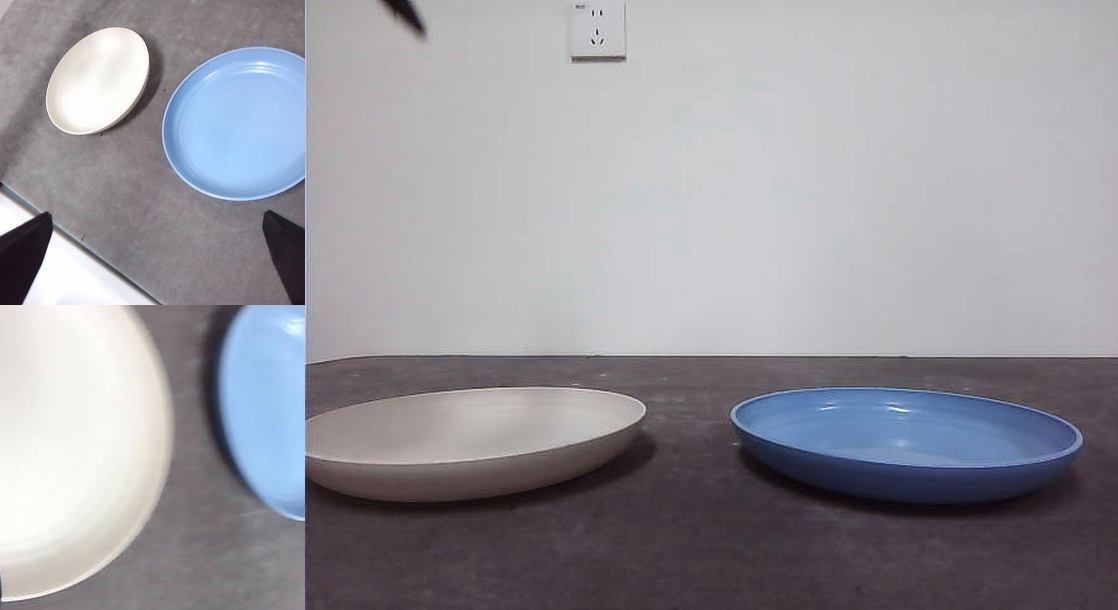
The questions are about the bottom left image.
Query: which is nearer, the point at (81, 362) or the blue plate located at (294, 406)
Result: Pretty sure it's the point at (81, 362).
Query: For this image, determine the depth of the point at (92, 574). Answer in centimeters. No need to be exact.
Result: Close to 30 cm.
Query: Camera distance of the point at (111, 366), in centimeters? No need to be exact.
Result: It's about 34 cm away.
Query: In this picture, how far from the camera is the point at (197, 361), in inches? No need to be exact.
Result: Roughly 16 in.
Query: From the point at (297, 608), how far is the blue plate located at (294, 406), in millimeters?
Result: It's about 182 mm.
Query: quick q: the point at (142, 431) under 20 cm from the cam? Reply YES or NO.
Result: NO.
